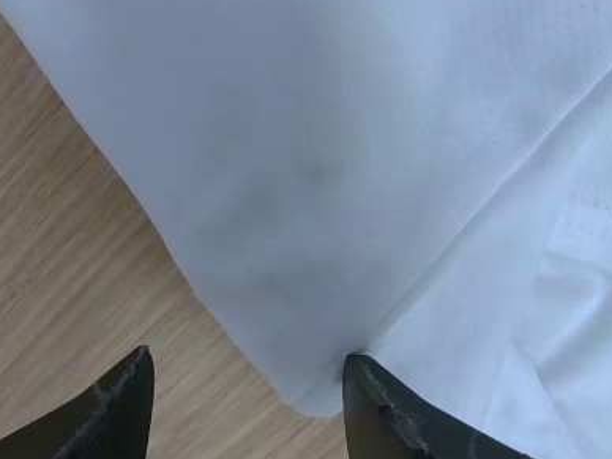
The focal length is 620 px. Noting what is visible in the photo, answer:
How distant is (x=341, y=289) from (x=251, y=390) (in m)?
0.05

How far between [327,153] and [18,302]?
99mm

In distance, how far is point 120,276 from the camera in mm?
175

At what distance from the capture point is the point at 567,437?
19.9 cm

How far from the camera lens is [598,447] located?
20.1 centimetres

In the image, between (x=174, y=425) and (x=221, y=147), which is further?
(x=174, y=425)

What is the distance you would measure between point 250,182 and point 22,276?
0.07m

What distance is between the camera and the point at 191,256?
167mm

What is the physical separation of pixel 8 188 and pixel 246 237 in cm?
6.8

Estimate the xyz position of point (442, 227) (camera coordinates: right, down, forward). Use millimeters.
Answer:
(35, 0, 162)

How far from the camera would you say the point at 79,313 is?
0.582 ft

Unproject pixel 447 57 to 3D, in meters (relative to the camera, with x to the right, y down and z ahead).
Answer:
(0.033, -0.040, 0.153)

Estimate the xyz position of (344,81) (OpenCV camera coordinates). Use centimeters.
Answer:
(0.9, -3.5, 15.3)

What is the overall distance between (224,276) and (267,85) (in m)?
0.05

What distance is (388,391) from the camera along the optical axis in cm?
11.4

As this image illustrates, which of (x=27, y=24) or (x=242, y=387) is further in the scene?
(x=242, y=387)

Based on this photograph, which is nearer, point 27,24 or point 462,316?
point 27,24

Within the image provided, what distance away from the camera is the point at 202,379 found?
0.609 feet

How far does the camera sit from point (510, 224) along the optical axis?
0.16 meters

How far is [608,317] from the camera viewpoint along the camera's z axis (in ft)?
0.60

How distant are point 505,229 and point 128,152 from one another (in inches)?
3.93

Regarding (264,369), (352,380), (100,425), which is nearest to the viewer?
(100,425)

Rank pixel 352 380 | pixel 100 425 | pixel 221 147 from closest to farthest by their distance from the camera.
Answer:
1. pixel 100 425
2. pixel 352 380
3. pixel 221 147
